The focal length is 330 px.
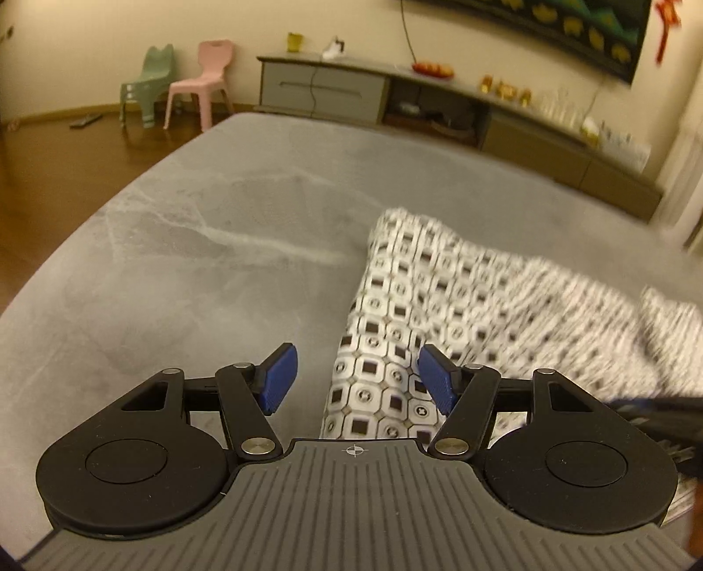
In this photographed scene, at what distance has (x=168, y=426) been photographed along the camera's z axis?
6.2cm

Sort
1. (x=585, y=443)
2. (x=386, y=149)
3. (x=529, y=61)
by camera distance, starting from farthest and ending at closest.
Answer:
(x=529, y=61)
(x=386, y=149)
(x=585, y=443)

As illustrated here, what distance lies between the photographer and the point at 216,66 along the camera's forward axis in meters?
1.585

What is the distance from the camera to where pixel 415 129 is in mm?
1493

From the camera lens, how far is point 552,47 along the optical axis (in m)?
1.250

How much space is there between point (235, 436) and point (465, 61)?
6.428 feet

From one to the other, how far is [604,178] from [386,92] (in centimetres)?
126.4

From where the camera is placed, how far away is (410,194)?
0.369 metres

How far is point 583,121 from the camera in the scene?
4.728 feet

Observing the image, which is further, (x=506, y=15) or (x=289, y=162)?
(x=506, y=15)

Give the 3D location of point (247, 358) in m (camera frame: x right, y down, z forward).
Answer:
(-0.068, 0.049, 0.188)

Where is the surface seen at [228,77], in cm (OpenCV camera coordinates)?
(-83.0, -127.3, 168.1)

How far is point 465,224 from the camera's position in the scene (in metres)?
0.342

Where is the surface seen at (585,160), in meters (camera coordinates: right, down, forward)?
(1.189, -0.618, 1.340)

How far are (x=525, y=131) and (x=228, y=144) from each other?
4.839 feet

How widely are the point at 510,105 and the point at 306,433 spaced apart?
1764 millimetres

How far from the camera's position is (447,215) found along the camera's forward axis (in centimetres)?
34.8

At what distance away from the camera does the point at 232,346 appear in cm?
19.1

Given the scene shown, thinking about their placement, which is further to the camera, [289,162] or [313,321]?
[289,162]

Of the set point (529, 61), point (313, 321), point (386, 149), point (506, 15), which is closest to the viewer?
point (313, 321)

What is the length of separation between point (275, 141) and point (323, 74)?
120.1cm

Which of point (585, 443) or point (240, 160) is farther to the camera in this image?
point (240, 160)

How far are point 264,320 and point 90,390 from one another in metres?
0.131
